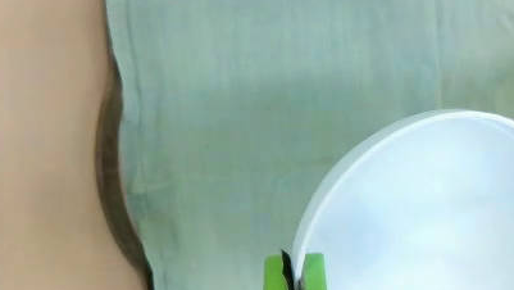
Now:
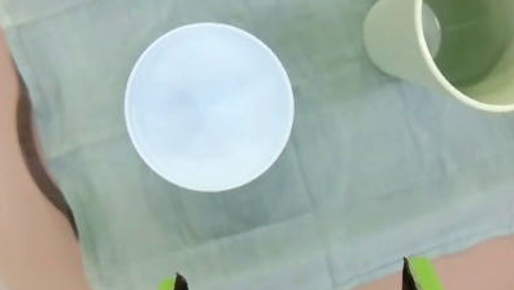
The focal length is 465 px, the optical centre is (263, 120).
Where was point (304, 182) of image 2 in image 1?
hidden
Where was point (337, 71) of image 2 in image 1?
hidden
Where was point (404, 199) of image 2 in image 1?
out of view
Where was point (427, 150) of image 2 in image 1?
out of view
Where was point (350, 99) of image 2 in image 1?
hidden
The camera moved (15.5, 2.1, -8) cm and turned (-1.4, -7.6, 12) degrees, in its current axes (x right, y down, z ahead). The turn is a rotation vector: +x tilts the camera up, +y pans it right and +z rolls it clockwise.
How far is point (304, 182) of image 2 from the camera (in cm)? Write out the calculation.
Match in image 1: hidden, so can't triangulate
Depth ≈ 36.5 cm
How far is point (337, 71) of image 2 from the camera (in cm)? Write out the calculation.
Match in image 1: hidden, so can't triangulate
Depth ≈ 36.1 cm
